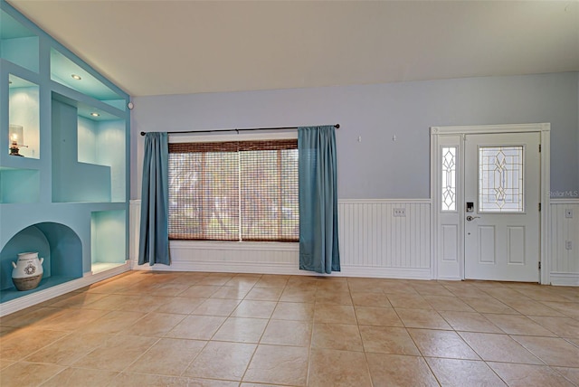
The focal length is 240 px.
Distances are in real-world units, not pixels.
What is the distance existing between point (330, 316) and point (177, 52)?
12.0ft

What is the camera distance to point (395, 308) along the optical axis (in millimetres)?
2572

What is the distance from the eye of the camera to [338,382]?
1.55 m

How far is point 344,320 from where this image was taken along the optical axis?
2328 millimetres

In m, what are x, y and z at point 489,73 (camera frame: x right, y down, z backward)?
(2.75, -1.65, -3.32)

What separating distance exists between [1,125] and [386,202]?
4.57 metres

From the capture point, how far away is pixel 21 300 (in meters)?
2.62

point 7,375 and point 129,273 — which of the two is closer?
point 7,375

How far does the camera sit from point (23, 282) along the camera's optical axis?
2.77 m

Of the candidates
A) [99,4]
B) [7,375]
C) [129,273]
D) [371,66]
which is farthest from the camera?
[129,273]

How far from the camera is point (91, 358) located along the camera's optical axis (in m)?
1.79

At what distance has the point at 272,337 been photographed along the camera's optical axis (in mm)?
2045

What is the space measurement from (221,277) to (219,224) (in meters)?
0.80

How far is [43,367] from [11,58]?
345 centimetres

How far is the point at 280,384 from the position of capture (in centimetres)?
154

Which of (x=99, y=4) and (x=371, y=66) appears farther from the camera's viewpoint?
(x=371, y=66)

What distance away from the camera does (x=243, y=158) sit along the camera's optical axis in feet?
12.5

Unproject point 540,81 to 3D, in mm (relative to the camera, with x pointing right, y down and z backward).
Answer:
(3435, -1529, -3312)

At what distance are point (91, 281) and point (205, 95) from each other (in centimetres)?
318

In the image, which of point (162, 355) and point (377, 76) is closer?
point (162, 355)

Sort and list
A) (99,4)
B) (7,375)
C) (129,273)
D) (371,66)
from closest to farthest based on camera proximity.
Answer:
(7,375)
(99,4)
(371,66)
(129,273)

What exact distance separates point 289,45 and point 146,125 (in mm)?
2676

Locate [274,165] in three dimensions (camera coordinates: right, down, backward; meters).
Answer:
(-0.23, -0.42, -3.72)
